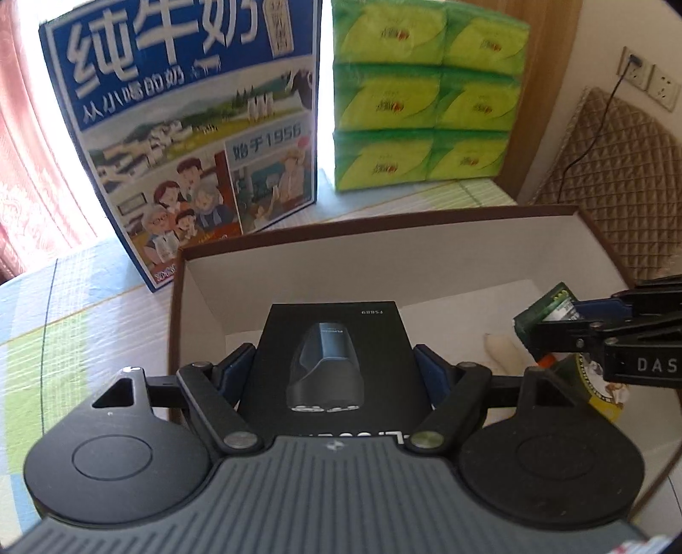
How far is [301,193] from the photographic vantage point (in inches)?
14.29

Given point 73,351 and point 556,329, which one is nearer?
point 556,329

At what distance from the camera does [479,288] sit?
0.311 metres

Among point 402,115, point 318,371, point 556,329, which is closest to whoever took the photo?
point 318,371

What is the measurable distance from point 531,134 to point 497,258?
25.81 inches

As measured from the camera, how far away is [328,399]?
0.103 m

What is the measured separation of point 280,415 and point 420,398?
0.164 ft

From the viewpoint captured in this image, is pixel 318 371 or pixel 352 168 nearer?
pixel 318 371

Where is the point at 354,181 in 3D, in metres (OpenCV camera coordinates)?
(0.025, -0.117, 0.398)

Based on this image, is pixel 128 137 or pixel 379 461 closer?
pixel 379 461

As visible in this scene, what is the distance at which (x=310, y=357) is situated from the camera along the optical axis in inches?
4.56

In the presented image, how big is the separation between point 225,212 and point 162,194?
7.6 cm

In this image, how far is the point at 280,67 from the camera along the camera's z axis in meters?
0.233

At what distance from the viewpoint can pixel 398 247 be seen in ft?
0.751

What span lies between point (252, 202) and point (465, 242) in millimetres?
214

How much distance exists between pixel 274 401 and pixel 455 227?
182 mm

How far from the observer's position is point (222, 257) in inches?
7.79

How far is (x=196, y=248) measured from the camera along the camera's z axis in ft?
0.617

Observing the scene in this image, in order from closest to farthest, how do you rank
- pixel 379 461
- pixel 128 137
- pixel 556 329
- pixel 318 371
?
pixel 379 461 < pixel 318 371 < pixel 556 329 < pixel 128 137

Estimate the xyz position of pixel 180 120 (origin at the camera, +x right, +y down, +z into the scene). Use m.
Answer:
(-0.120, -0.119, 0.208)

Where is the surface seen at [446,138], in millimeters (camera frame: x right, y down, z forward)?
(147, -176, 376)

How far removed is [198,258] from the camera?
0.193 metres

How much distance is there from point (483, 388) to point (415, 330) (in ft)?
0.683
